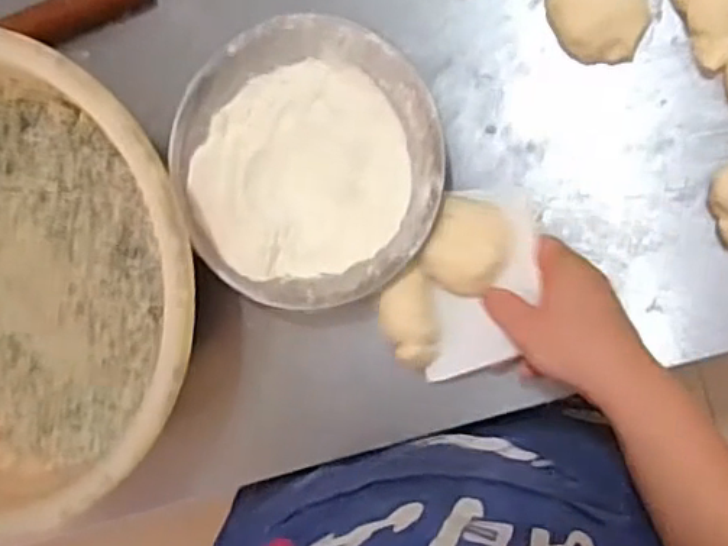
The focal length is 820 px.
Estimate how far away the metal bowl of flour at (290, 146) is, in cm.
58.2
